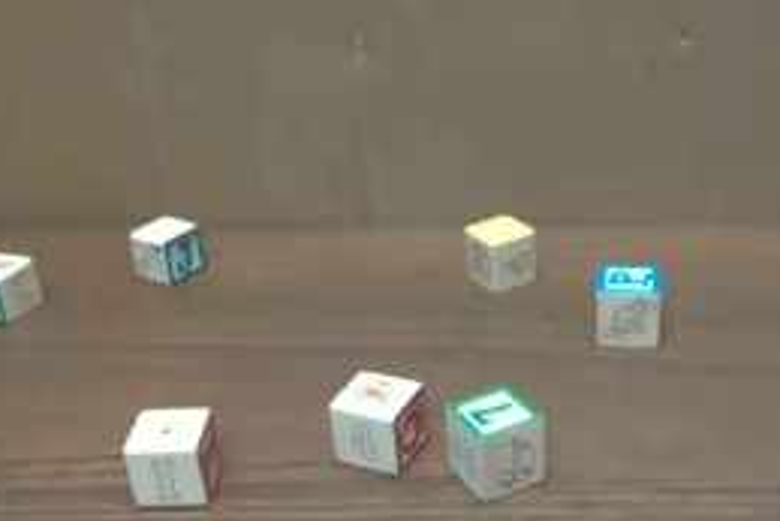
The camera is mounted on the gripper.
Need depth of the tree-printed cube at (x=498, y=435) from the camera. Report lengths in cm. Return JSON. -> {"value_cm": 38.6}
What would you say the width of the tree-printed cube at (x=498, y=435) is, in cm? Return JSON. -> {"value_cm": 3.8}
